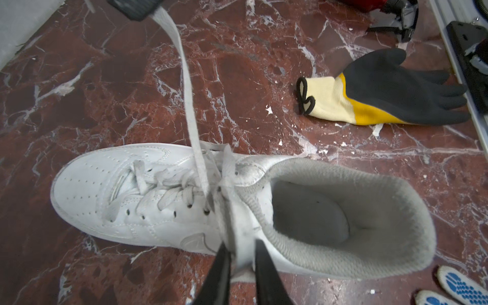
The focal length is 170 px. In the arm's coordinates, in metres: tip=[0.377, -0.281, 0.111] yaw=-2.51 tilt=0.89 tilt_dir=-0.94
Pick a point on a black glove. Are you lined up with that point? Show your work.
Black glove: at (396, 87)
Where the gripper would land if lowered straight down: (241, 250)
Gap right in the picture ≈ 0.220 m
Gap up in the picture ≈ 0.184 m
Picture right, in the arm's axes = (cos(yaw), sin(yaw)) = (cos(-2.51), sin(-2.51)) = (-0.807, -0.590)
Picture up, in the arm's axes = (-sin(yaw), cos(yaw)) = (0.590, -0.807)
Move = gap right × picture right + gap up × picture up = 0.220 × (-0.807, -0.590) + 0.184 × (0.590, -0.807) = (-0.069, -0.278) m
Goal = tip + move = (0.377, -0.281) + (-0.069, -0.278) = (0.308, -0.559) m
Length of the move = √((-0.069)² + (-0.278)²) = 0.286 m
Lined up (within 0.02 m)? 0.286 ≥ 0.02, so no
